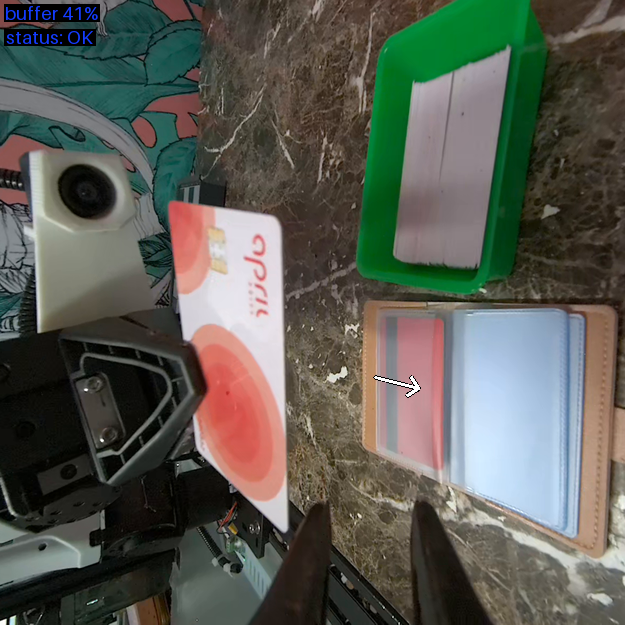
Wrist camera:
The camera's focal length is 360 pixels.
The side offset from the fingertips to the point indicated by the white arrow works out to 3.2 cm right.
